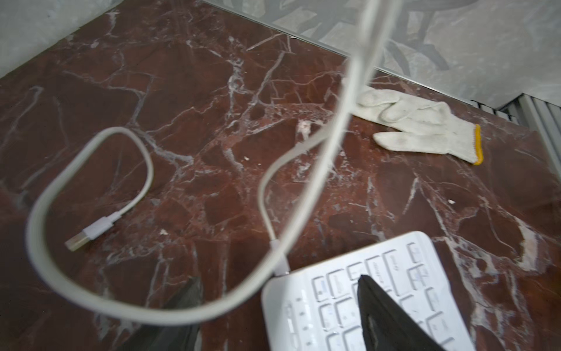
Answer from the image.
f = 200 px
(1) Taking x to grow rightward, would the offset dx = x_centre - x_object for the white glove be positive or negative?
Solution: negative
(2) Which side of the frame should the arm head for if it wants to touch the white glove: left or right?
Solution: right
